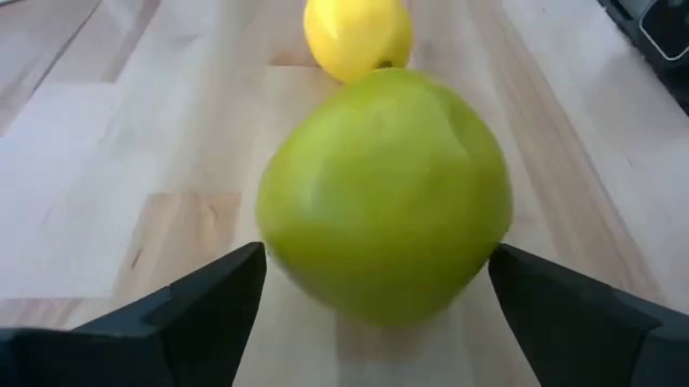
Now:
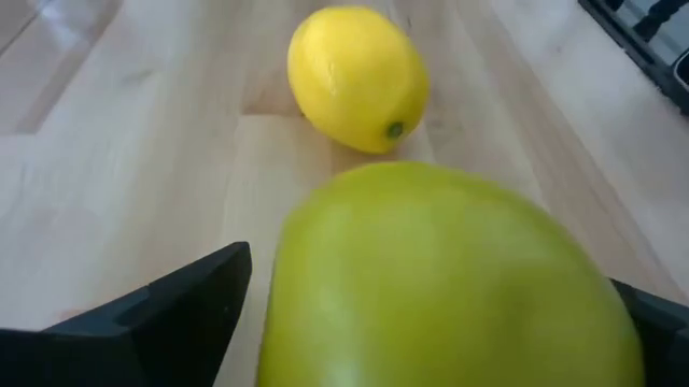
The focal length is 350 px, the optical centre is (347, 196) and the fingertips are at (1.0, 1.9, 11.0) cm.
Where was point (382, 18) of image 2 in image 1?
out of view
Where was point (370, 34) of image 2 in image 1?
out of view
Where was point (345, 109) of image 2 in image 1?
[345, 50]
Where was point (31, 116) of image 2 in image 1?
[110, 72]
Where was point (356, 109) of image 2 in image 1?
[354, 50]
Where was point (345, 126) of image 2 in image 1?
[345, 64]
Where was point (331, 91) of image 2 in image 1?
[334, 37]
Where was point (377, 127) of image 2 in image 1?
[370, 64]
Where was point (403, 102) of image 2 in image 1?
[390, 44]
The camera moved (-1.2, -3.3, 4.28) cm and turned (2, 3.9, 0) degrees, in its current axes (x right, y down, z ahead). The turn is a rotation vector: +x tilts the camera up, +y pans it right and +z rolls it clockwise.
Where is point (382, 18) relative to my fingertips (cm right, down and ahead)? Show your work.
In image 1: out of view, so can't triangulate
Depth ≈ 14.1 cm
Right of the camera = (x − centre x) × depth ÷ focal length = (382 − 347) × 14.1 ÷ 350 = 1.4 cm
Down from the camera = (y − centre y) × depth ÷ focal length = (18 − 196) × 14.1 ÷ 350 = -7.2 cm
From the fingertips = (right, down, depth) − fingertips = (1.4, -7.2, 14.1) − (1.0, 1.9, 11.0) = (0.4, -9.1, 3.1) cm
Would closing now pinch that exact spot? no
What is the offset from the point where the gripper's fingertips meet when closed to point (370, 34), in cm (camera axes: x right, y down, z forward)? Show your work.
In image 1: out of view, so can't triangulate
Depth ≈ 13.3 cm
Right of the camera = (x − centre x) × depth ÷ focal length = (370 − 347) × 13.3 ÷ 350 = 0.9 cm
Down from the camera = (y − centre y) × depth ÷ focal length = (34 − 196) × 13.3 ÷ 350 = -6.2 cm
From the fingertips = (right, down, depth) − fingertips = (0.9, -6.2, 13.3) − (1.0, 1.9, 11.0) = (-0.1, -8.1, 2.3) cm
Would closing now pinch that exact spot? no
